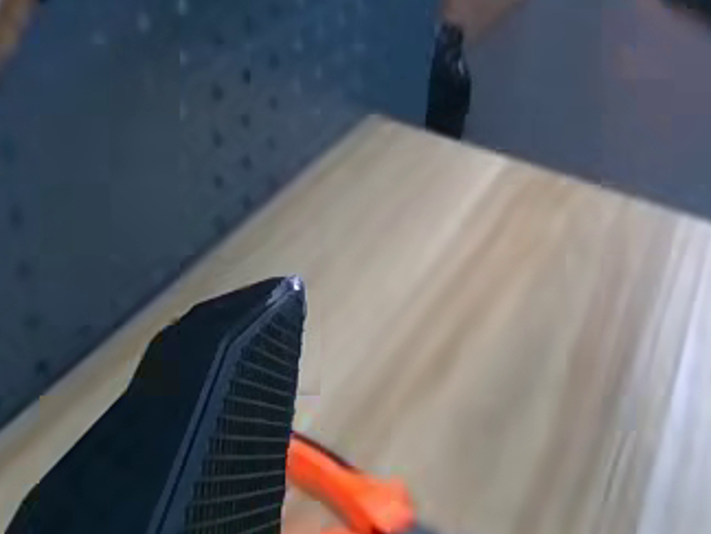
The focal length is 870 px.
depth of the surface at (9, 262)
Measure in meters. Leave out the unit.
0.312
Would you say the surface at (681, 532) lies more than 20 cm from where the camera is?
yes
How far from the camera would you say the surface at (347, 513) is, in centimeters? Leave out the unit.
31.7
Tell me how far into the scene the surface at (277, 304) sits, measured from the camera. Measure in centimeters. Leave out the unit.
9.7
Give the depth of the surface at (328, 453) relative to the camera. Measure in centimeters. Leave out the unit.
33.9
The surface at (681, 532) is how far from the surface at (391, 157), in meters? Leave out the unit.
0.285
